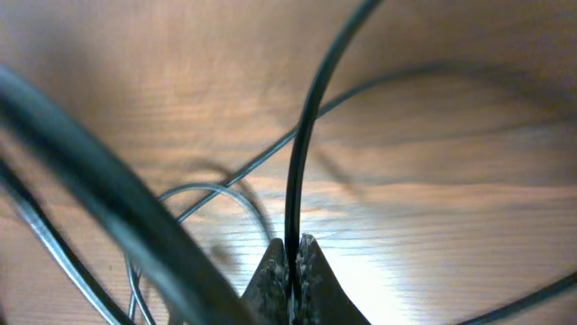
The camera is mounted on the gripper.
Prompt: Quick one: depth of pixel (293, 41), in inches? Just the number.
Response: 8.2

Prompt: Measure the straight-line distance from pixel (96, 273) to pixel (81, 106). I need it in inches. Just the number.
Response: 5.5

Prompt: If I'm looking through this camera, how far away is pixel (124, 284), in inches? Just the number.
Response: 9.3

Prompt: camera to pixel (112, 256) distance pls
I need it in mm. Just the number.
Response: 238

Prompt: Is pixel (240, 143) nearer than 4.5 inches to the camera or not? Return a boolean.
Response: false

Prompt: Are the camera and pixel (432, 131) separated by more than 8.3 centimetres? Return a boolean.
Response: true

